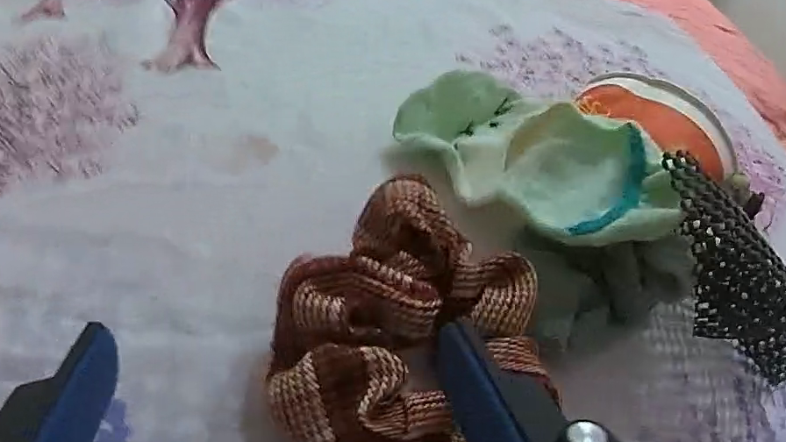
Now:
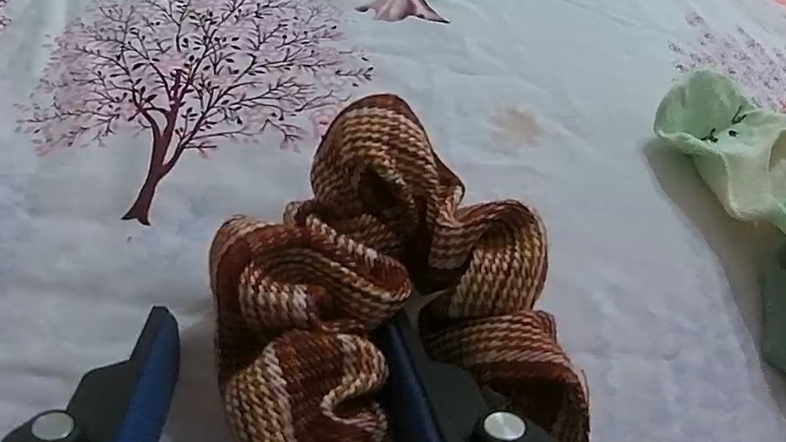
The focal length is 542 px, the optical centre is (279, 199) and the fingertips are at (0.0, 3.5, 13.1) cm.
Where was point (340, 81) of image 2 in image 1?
[110, 128]
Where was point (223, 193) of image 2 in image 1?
[9, 220]
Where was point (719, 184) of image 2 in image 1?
[454, 175]
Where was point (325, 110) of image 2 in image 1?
[92, 152]
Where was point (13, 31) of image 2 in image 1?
out of view
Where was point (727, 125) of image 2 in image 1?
[487, 119]
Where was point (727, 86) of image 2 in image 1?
[487, 82]
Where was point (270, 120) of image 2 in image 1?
[50, 163]
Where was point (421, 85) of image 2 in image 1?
[174, 123]
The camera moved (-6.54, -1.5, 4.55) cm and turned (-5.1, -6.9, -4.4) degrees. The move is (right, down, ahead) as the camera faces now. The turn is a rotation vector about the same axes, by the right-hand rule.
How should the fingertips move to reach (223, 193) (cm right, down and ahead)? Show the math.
Match in image 1: (9, 220)
Lens distortion: too large to triangulate
Depth: about 15.5 cm
Right of the camera = (x - centre x) * depth / focal length = (223 - 279) * 15.5 / 542 = -1.6 cm
Down from the camera = (y - centre y) * depth / focal length = (193 - 199) * 15.5 / 542 = -0.2 cm
From the fingertips = (right, down, depth) - fingertips = (-1.6, -0.2, 15.5) - (0.0, 3.5, 13.1) = (-1.6, -3.7, 2.4) cm
Is that point where the fingertips would close? no
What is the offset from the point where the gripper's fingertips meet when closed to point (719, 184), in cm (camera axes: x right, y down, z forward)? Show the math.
Match in image 1: (454, 175)
Lens distortion: too large to triangulate
Depth: about 14.6 cm
Right of the camera: about 15.8 cm
Down from the camera: about -0.5 cm
From the fingertips = (right, down, depth) - fingertips = (15.8, -0.5, 14.6) - (0.0, 3.5, 13.1) = (15.8, -4.0, 1.5) cm
Is that point where the fingertips would close? no
